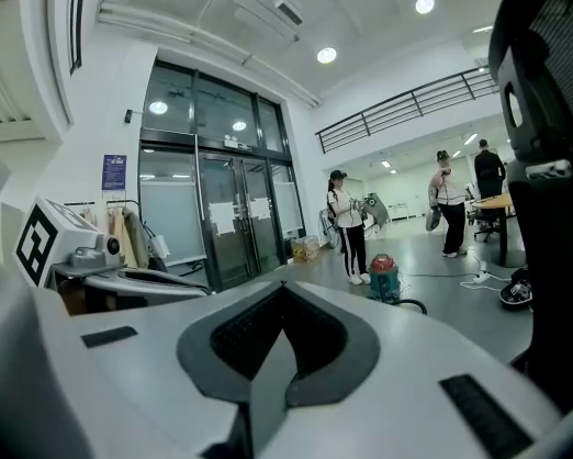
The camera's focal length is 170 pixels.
Estimate the distance from the camera to pixel x=291, y=119. Answer in a sentence.
In this image, the depth of pixel x=291, y=119 is roughly 4.1 meters.
Out of pixel x=375, y=133 and pixel x=384, y=284, which is closer in? Answer in a sentence.
For pixel x=375, y=133 versus pixel x=384, y=284, closer to the camera is pixel x=384, y=284.
Where along the depth axis is pixel x=271, y=220, counting from the camera? Answer in a sentence.
The camera is separated from pixel x=271, y=220 by 3.8 meters.
Length of the straight line joining pixel x=271, y=220 and pixel x=152, y=88? Answer in a sentence.
Pixel x=271, y=220 and pixel x=152, y=88 sit about 3.6 meters from each other.
am i right that pixel x=302, y=66 is further from camera than pixel x=209, y=253
yes
distance camera pixel x=152, y=88
Answer in a sentence.
Seen from the camera, pixel x=152, y=88 lies at a depth of 1.8 meters.
